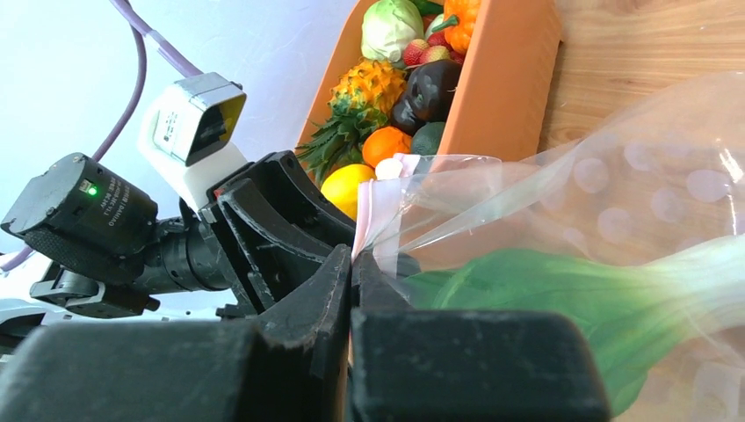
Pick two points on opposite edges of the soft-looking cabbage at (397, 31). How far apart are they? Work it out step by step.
Actual size: about 8.2 cm
Opposite edges: (362, 30), (422, 33)
Apparent size = sqrt((422 - 362)^2 + (33 - 30)^2) = 60 px
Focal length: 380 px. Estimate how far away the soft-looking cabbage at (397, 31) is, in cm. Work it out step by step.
Depth = focal length * actual size / apparent size = 380 * 8.2 / 60 = 51.9 cm
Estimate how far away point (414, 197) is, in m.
0.180
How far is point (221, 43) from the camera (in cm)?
66.5
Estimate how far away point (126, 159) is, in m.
0.660
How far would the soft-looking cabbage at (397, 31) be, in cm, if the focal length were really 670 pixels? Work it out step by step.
Depth = focal length * actual size / apparent size = 670 * 8.2 / 60 = 91.6 cm
